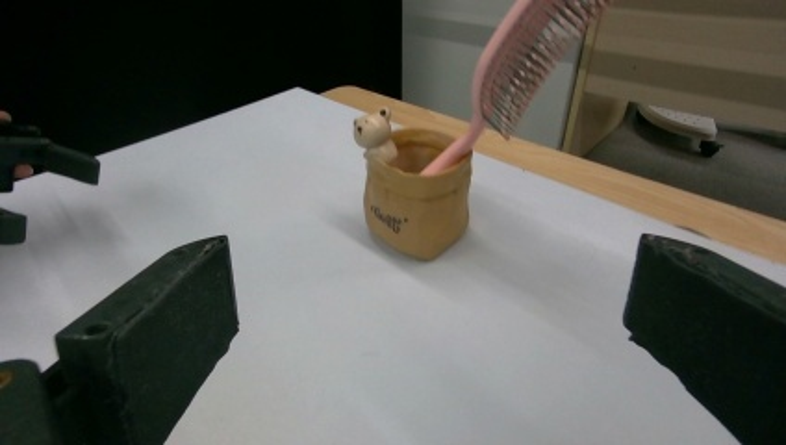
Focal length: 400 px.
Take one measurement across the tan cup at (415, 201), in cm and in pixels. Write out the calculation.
True size ≈ 10.0 cm
Edges: (413, 256), (419, 130)
Size in the image = √((419 − 413)² + (256 − 130)²) = 126 px
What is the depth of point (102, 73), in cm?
104.7
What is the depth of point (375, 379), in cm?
23.4
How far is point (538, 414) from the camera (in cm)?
21.2
